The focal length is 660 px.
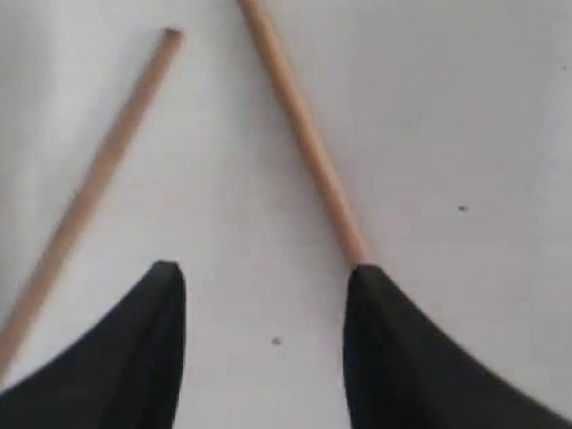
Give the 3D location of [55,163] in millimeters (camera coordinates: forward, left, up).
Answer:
(171, 60, 13)

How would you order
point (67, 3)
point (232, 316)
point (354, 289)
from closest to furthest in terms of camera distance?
point (354, 289)
point (67, 3)
point (232, 316)

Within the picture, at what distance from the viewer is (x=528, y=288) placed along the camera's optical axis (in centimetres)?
19.5

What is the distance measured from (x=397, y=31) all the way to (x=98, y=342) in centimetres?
11.8

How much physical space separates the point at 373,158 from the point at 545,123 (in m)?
0.05

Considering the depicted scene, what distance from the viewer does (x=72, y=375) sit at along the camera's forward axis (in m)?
0.08

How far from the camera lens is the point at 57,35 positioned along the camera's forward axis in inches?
6.36

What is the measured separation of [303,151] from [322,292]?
0.133 feet

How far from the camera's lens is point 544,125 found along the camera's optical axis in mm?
182

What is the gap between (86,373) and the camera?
0.259 ft

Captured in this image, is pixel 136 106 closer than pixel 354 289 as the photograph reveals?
No

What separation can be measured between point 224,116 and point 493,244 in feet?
0.27

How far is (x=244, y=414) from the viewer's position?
0.20 m

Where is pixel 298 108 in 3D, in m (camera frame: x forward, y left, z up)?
(0.173, -0.003, 0.028)

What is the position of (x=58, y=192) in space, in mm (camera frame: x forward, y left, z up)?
(174, 60, 6)

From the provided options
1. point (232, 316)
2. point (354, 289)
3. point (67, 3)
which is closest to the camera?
point (354, 289)

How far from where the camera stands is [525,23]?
0.17 meters

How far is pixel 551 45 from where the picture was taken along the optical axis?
0.577 feet

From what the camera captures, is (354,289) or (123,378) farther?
(354,289)

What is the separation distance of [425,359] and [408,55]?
105 mm

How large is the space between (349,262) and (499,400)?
109 millimetres

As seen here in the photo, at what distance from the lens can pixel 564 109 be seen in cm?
18.1

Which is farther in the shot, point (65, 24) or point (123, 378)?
point (65, 24)
